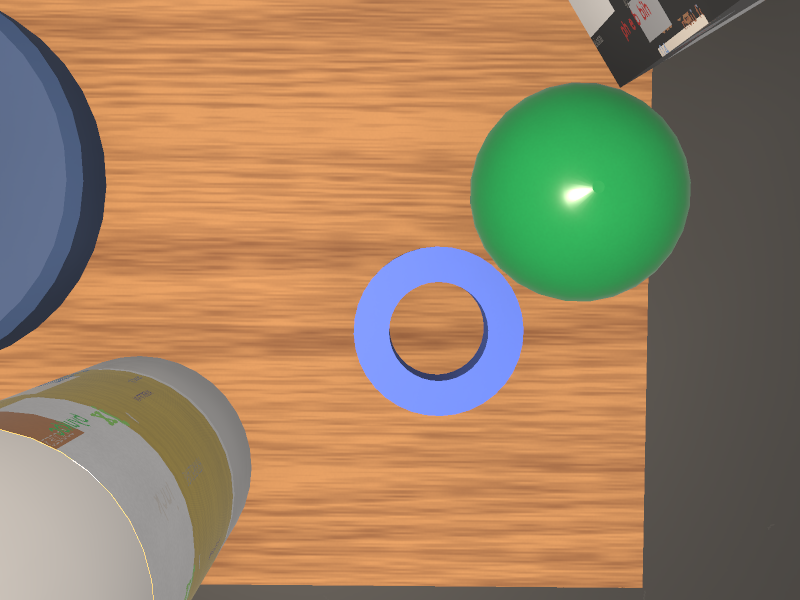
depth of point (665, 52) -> 306 mm
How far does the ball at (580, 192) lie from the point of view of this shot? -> 306 mm
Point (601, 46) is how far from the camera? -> 362 mm
